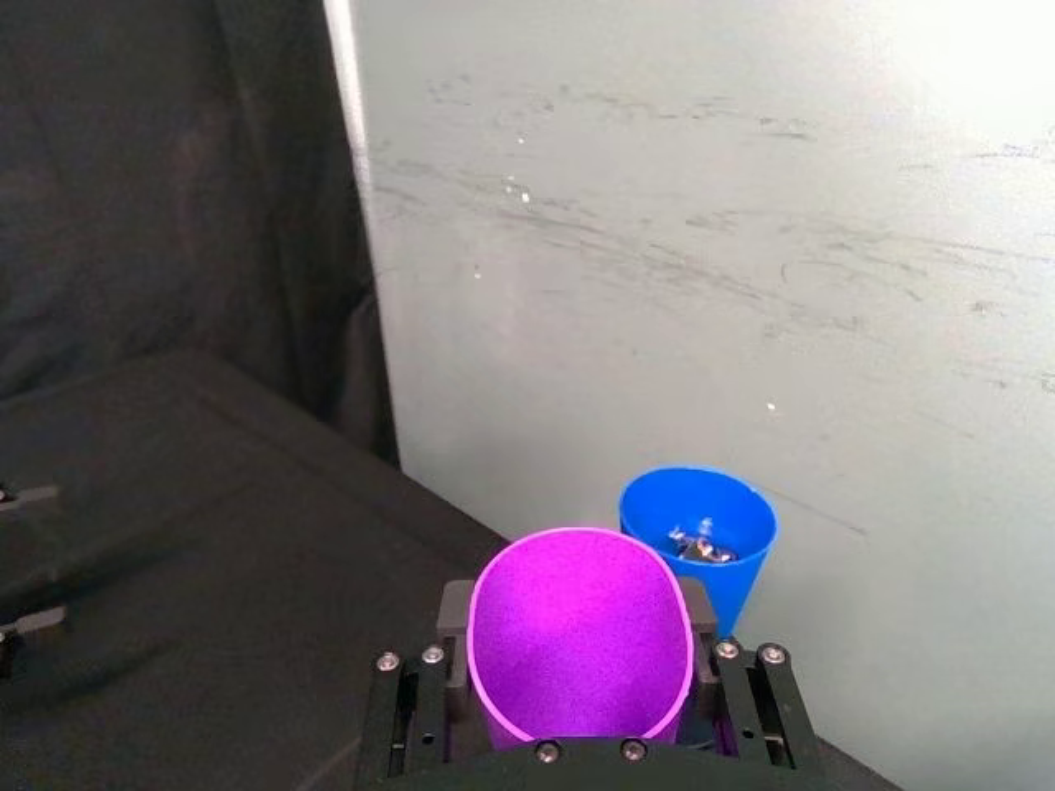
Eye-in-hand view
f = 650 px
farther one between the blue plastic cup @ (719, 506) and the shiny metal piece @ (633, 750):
The blue plastic cup.
